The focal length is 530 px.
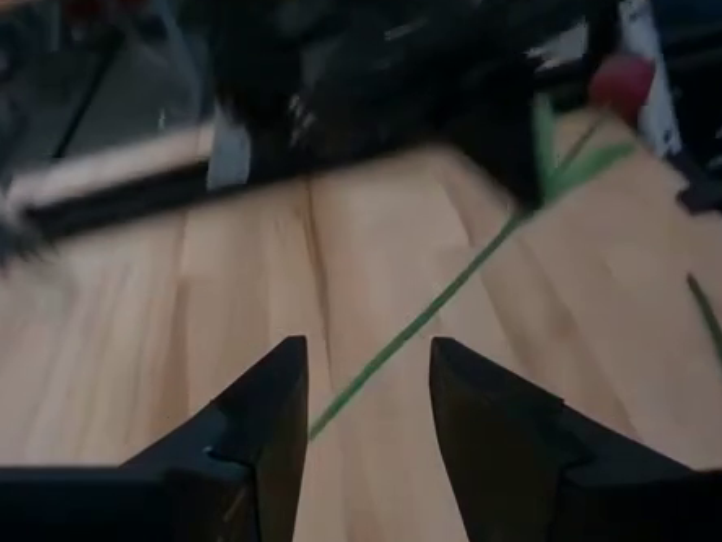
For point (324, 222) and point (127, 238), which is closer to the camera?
point (324, 222)

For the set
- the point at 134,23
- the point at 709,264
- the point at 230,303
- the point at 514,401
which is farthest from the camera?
the point at 134,23

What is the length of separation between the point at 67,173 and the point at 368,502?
637 millimetres

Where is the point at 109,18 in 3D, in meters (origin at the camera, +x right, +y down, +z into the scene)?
(-1.556, -1.561, 3.149)

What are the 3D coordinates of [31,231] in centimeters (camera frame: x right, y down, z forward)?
(-32.2, -3.8, 49.2)

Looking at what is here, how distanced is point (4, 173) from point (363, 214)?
112.87 inches

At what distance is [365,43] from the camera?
0.230 meters

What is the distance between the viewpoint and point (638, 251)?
43.3 centimetres

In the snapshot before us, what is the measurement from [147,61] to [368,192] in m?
3.318

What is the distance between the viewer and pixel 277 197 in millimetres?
581

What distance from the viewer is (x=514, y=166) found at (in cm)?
27.6

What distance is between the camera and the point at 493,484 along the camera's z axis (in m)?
0.078

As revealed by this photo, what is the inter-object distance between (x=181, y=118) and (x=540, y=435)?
2906 mm

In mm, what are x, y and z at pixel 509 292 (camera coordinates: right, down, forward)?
(118, 17, 428)

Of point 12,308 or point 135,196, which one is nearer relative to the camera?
point 12,308

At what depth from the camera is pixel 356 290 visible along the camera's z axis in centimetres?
46.0

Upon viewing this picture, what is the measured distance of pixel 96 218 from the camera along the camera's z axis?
23.49 inches

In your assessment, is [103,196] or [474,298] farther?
[103,196]

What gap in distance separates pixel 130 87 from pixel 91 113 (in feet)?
1.008

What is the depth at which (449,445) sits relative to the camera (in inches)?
3.73

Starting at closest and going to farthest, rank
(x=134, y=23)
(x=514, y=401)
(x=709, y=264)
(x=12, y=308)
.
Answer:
(x=514, y=401) → (x=709, y=264) → (x=12, y=308) → (x=134, y=23)

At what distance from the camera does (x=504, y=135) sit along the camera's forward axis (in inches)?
10.51

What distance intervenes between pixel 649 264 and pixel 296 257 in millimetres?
298
